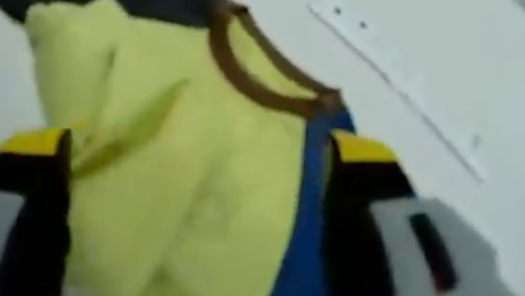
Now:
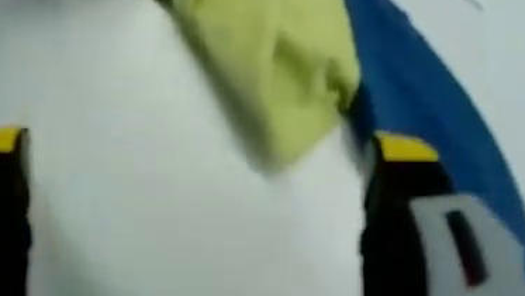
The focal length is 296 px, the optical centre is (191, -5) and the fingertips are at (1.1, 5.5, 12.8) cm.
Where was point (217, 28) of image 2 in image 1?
[96, 231]
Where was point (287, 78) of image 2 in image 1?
out of view
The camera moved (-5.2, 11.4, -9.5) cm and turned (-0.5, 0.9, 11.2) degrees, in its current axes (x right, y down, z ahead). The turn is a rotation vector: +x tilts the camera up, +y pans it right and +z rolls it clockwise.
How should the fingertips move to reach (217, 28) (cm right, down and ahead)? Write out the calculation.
Same point in image 1: (96, 231)
Lens distortion: too large to triangulate
Depth ~ 21.9 cm
Right of the camera = (x - centre x) * depth / focal length = (217 - 191) * 21.9 / 296 = 1.9 cm
Down from the camera = (y - centre y) * depth / focal length = (28 - (-5)) * 21.9 / 296 = 2.4 cm
Offset = (right, down, depth) - fingertips = (1.9, 2.4, 21.9) - (1.1, 5.5, 12.8) = (0.8, -3.1, 9.1) cm
Between the fingers? no
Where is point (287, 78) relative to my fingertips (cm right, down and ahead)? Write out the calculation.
Same point in image 1: out of view, so can't triangulate
Depth ~ 19.0 cm
Right of the camera ~ 6.6 cm
Down from the camera ~ 5.6 cm
Offset = (right, down, depth) - fingertips = (6.6, 5.6, 19.0) - (1.1, 5.5, 12.8) = (5.5, 0.1, 6.2) cm
Between the fingers? no
